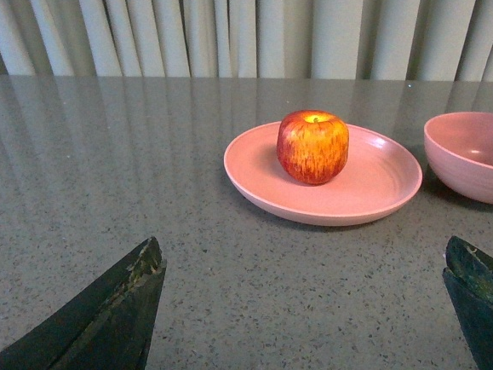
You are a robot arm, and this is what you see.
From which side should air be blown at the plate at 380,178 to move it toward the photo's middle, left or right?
Right.
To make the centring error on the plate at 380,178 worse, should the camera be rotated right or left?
Left.
